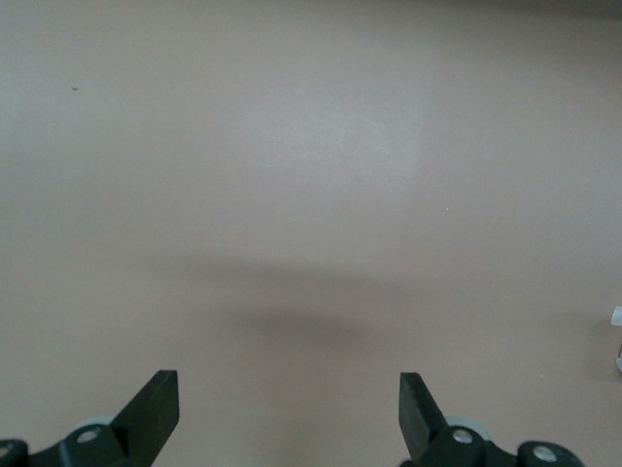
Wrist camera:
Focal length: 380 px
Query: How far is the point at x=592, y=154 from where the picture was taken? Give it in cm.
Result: 55.2
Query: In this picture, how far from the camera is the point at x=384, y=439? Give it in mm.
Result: 611
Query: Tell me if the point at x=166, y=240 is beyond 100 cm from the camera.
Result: nope
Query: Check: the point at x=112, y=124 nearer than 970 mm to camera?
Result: yep
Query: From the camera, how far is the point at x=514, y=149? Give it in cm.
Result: 55.3
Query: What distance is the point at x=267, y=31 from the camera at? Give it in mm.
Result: 540
